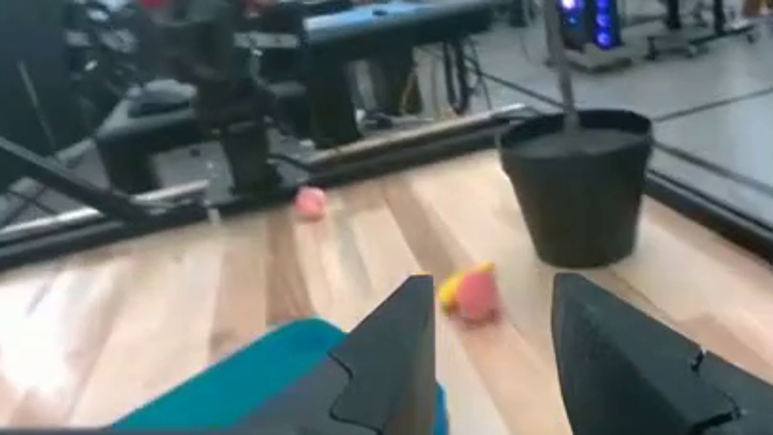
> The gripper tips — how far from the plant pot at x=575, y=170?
approx. 0.345 meters
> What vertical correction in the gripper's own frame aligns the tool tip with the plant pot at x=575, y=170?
down: 0.087 meters
